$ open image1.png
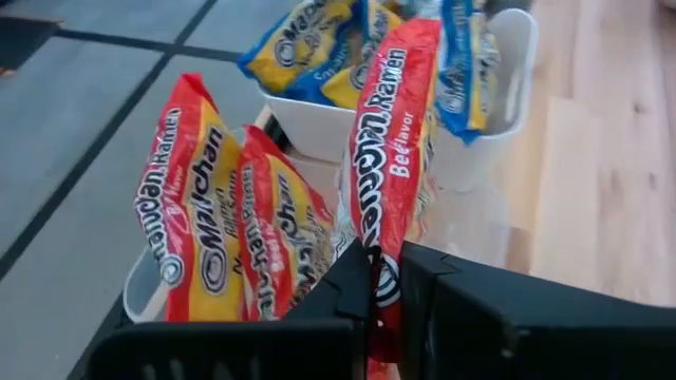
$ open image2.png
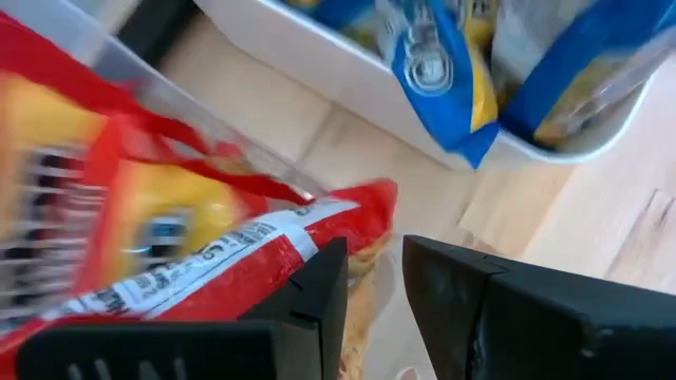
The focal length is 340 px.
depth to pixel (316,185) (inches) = 7.5
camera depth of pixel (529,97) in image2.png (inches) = 4.3
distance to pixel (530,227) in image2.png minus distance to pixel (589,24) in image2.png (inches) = 4.0
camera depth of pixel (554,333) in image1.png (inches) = 1.4
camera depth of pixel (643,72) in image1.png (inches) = 13.0
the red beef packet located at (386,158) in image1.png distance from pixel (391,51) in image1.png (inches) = 2.1
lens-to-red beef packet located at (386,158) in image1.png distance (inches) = 4.1
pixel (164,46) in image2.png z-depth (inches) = 7.4
